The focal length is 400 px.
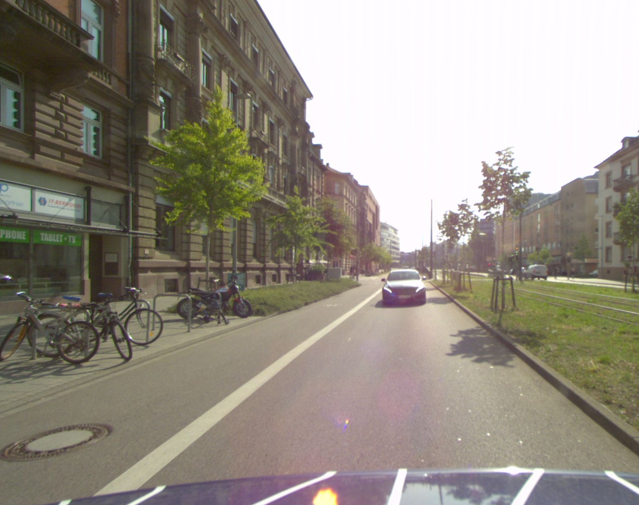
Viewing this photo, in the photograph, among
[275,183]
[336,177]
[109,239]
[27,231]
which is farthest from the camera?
[336,177]

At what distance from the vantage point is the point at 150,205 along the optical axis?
18759 mm

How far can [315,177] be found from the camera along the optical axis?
45.8 metres

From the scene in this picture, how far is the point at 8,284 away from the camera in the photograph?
45.9ft

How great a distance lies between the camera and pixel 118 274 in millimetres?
17295

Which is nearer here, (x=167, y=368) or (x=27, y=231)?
(x=167, y=368)

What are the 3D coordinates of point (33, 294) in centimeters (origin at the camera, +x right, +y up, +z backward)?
(-829, -131, -1426)

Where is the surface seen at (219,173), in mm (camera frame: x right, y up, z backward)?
(-2940, 2475, -13922)

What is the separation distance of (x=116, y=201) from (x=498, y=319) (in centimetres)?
1458

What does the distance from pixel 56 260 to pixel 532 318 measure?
1669 cm

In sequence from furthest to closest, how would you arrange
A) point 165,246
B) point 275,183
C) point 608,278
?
1. point 608,278
2. point 275,183
3. point 165,246

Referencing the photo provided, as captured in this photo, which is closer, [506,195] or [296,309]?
[506,195]

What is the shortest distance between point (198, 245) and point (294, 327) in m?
12.1

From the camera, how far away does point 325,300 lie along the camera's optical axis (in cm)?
2091

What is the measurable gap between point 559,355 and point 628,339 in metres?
3.24

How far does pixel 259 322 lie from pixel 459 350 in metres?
6.42

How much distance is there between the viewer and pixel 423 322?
45.4ft

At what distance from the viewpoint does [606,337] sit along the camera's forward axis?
9.22 m

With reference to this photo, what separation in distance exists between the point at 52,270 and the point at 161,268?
426cm

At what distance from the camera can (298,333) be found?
10627 millimetres

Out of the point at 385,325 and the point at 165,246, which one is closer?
the point at 385,325

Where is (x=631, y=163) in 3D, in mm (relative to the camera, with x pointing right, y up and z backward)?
(35337, 10133, -39640)

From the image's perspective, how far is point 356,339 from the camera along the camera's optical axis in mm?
9362
